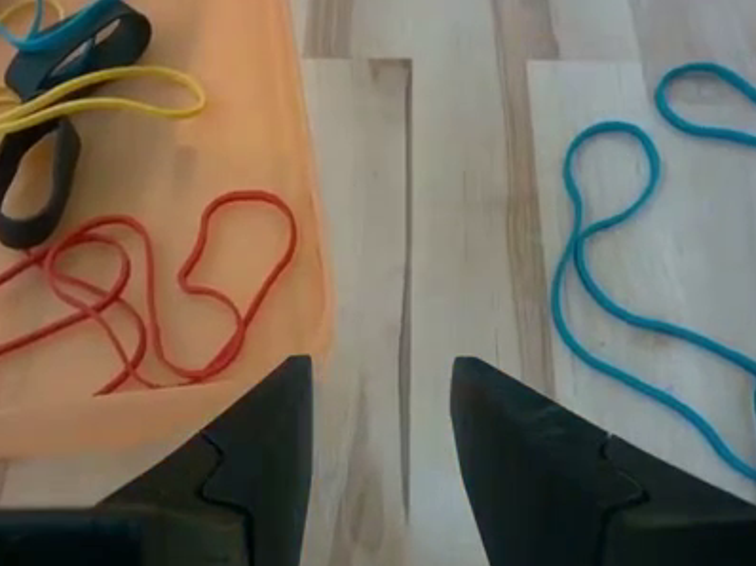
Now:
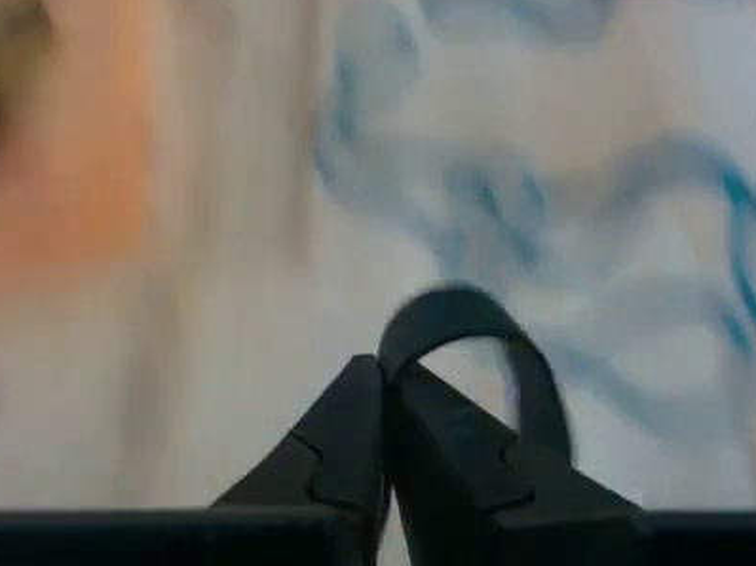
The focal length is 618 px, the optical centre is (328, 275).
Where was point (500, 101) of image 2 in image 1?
out of view
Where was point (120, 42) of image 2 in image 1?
[245, 90]
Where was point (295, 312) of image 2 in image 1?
hidden
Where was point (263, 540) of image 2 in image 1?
on the gripper
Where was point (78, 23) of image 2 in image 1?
[182, 52]
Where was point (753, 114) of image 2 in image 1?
out of view
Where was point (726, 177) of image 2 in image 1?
out of view
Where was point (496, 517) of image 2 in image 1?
on the gripper
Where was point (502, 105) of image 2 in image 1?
out of view
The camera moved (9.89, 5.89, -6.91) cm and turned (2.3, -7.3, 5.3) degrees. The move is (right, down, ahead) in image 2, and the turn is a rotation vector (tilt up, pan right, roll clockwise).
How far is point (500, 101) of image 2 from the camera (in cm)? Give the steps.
Match in image 1: out of view, so can't triangulate
Depth by eye ≈ 24.7 cm
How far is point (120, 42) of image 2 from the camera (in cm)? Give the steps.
Match in image 1: (245, 90)
Lens distortion: small
With the camera's turn undone = (245, 90) rotated by (-2.3, 7.3, -5.3) degrees = (309, 123)
Disparity in x = 309 − 120 = 189 px
Pixels from centre = 309 − 328 = -19 px
Depth = (focal length × move right − pixels from centre × move ahead) ÷ disparity = (618 × 9.89 − (-19) × (-6.91)) ÷ 189 = (6112.02 − 131.29) ÷ 189 = 5980.73 ÷ 189 = 31.6 cm
